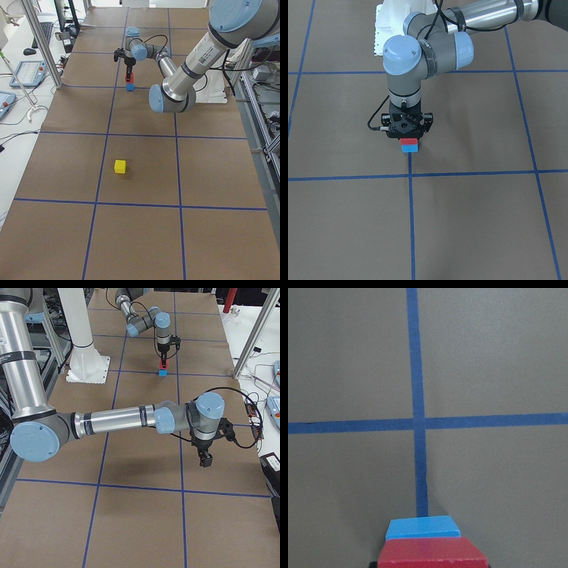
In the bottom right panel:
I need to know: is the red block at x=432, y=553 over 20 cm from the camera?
No
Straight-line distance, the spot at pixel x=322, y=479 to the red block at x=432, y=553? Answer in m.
0.128 m
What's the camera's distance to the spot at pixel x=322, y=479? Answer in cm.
22.5 cm
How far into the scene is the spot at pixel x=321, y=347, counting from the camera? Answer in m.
0.235 m
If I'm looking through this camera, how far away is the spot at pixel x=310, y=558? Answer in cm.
21.9 cm
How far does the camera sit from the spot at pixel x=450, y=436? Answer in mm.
233 mm
